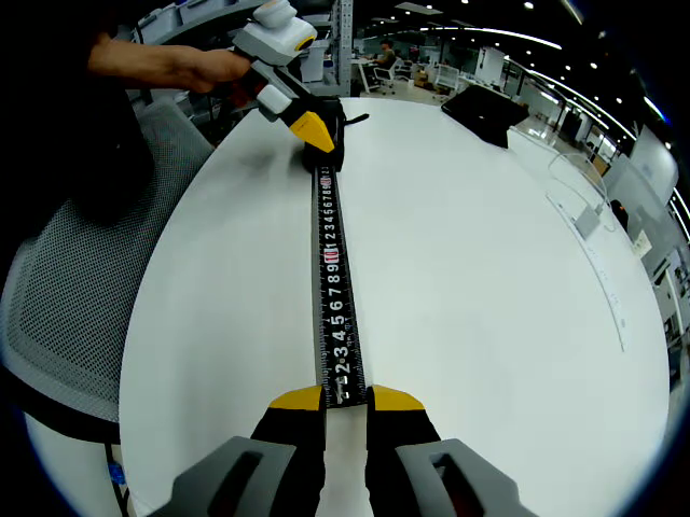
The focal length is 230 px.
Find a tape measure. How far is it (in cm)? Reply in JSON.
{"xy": [339, 336], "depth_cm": 12.9}
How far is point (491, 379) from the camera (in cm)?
12.9
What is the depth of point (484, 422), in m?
0.112
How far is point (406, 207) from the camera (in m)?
0.219
